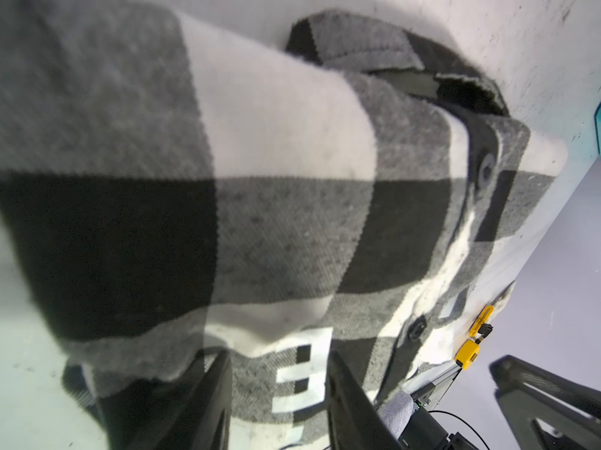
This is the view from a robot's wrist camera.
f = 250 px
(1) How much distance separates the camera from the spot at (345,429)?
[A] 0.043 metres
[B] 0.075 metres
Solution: [B] 0.075 metres
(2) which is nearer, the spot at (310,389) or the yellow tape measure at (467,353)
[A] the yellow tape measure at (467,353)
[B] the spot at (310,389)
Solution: [B] the spot at (310,389)
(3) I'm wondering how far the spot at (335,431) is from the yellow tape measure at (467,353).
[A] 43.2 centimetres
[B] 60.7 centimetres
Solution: [B] 60.7 centimetres
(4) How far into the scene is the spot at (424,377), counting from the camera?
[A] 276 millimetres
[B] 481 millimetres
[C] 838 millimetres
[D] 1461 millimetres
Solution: [B] 481 millimetres
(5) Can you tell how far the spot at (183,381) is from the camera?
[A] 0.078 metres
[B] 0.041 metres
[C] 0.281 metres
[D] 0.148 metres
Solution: [A] 0.078 metres
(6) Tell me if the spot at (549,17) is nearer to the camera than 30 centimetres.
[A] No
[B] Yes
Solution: [B] Yes
